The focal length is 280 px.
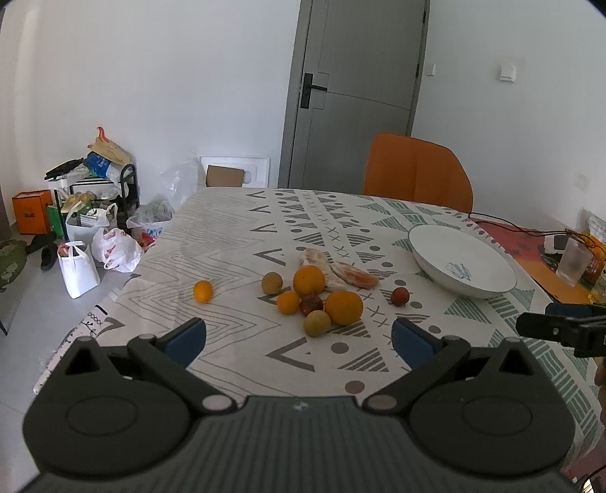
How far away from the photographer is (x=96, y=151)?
1.389m

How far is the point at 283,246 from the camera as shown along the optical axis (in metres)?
0.426

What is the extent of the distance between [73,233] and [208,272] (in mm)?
1583

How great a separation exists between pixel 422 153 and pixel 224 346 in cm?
99.6

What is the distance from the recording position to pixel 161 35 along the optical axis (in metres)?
1.203

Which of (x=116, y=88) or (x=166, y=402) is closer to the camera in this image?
(x=166, y=402)

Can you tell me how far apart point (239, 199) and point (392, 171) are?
0.574 m

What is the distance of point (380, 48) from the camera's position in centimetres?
144.5

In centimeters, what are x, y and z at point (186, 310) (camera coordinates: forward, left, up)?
(28.7, 12.5, -6.1)

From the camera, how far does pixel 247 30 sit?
1.304m

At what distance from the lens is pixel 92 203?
1.425 meters

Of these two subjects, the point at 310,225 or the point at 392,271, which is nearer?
the point at 392,271

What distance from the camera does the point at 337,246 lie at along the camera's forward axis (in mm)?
454

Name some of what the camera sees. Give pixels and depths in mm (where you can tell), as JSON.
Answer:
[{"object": "dark red fruit", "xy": [311, 305], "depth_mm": 302}, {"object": "glass", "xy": [575, 261]}, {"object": "empty white bowl", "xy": [489, 289]}]

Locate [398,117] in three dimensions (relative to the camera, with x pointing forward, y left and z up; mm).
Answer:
(1720, -679, 949)

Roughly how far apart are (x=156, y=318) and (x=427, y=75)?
6.656ft

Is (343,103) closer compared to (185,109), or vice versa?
(185,109)

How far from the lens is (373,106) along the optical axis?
1664 millimetres
